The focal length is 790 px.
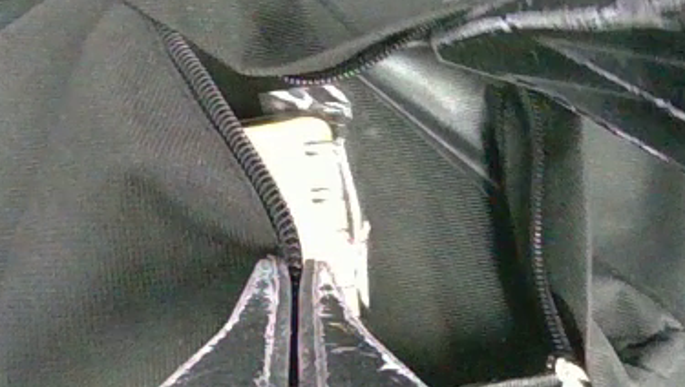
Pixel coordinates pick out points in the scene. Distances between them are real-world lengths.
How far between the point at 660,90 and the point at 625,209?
8.8cm

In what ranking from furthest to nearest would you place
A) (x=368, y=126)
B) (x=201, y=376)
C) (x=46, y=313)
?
(x=368, y=126) → (x=46, y=313) → (x=201, y=376)

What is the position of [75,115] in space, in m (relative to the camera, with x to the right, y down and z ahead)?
(-0.065, -0.019, 0.187)

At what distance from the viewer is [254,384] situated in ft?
0.291

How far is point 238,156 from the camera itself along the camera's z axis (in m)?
0.185

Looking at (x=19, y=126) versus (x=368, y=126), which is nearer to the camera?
(x=19, y=126)

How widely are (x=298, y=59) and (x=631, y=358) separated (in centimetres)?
12.9

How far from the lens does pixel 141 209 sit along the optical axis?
0.185m

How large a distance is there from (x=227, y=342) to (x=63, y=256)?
0.307 ft

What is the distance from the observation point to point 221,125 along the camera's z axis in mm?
184

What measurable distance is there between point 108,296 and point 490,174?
11.9cm

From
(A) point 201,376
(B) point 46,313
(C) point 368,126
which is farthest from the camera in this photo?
(C) point 368,126

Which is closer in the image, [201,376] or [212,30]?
[201,376]

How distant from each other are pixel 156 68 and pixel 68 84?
0.022 meters

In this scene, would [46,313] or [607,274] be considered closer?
[46,313]

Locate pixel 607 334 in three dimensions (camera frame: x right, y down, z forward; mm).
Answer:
(77, 41, 234)

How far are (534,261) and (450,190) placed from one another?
3.2 centimetres

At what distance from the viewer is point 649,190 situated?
0.256 meters

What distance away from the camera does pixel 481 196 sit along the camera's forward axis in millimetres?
240

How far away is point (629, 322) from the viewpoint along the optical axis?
0.784 ft

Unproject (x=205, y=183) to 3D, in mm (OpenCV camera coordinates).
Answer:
(-33, -2, 186)

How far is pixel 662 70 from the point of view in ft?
0.551

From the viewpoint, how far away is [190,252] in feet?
0.614
